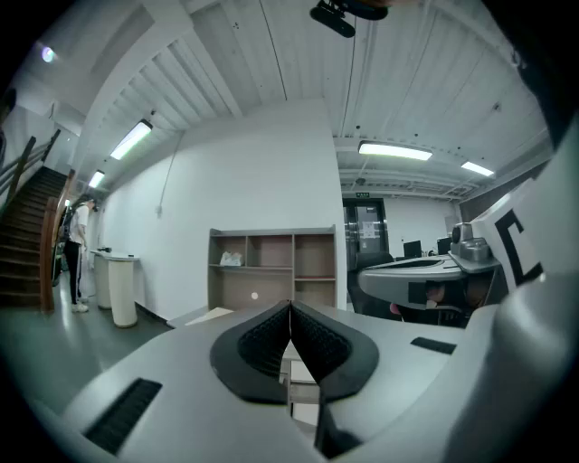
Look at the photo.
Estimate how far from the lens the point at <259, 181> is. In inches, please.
Approx. 42.1 in
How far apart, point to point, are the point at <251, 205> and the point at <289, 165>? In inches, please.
Approx. 17.9 in
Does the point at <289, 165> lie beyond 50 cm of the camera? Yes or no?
Yes
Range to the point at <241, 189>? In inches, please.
Approx. 42.8 in
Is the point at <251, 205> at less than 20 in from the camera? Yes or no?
No
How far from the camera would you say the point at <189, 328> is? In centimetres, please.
Approx. 5.2 cm
